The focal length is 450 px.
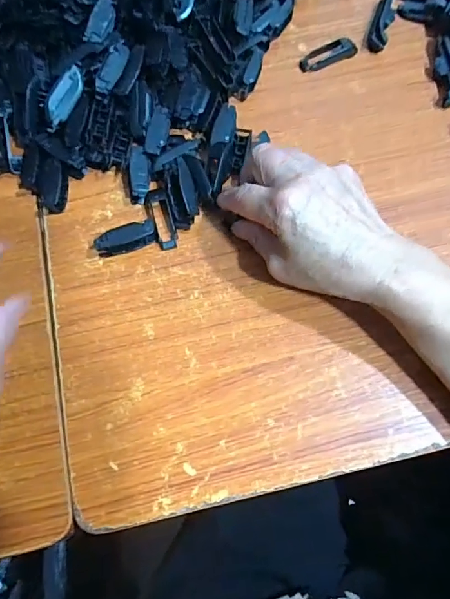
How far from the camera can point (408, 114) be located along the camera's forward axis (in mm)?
409

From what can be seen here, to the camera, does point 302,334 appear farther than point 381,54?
No

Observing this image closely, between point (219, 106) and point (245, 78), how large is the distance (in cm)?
3.8

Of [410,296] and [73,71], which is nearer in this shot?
[410,296]

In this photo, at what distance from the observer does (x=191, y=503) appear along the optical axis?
0.302 meters

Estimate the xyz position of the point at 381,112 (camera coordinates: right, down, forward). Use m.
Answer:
(0.143, -0.171, 0.410)

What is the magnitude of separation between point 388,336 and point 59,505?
262 millimetres

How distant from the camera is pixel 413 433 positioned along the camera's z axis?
0.315m

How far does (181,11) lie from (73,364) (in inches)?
13.07

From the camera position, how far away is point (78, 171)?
380 mm

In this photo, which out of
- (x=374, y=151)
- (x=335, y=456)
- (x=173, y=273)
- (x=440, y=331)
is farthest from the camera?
(x=374, y=151)

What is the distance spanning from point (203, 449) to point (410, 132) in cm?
32.5

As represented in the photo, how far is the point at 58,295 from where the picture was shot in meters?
0.354

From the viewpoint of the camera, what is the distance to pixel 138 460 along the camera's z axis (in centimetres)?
31.2

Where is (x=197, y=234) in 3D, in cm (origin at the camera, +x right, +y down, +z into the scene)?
(-2.3, -5.4, 37.3)

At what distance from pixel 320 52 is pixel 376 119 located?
8.9 cm

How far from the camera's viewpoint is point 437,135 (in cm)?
40.2

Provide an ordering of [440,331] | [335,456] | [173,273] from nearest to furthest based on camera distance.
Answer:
[440,331], [335,456], [173,273]

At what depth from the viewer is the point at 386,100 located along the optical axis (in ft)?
1.359

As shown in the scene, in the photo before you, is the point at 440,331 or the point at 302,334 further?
the point at 302,334

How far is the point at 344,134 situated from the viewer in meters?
0.404

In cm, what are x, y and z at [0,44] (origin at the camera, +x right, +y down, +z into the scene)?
(-19.9, -22.6, 39.9)

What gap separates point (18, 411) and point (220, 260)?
18.9 centimetres
